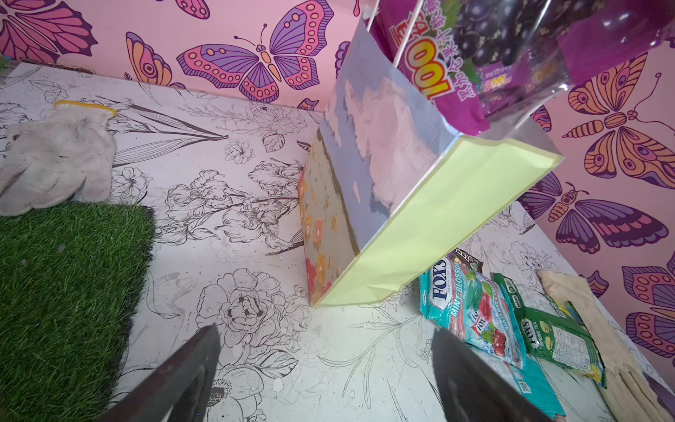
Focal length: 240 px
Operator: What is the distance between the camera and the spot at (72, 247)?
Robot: Close to 264 millimeters.
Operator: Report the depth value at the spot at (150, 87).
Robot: Estimated at 470 millimeters.
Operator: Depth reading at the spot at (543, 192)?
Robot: About 671 millimeters.
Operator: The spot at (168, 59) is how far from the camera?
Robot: Maybe 483 millimeters.
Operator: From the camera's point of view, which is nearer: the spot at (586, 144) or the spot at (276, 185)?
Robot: Looks like the spot at (276, 185).
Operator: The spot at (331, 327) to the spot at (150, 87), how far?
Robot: It comes to 537 millimeters.
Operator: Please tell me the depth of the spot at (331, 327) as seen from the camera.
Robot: Estimated at 314 millimeters.
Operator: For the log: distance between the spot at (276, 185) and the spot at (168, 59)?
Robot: It comes to 343 millimeters.
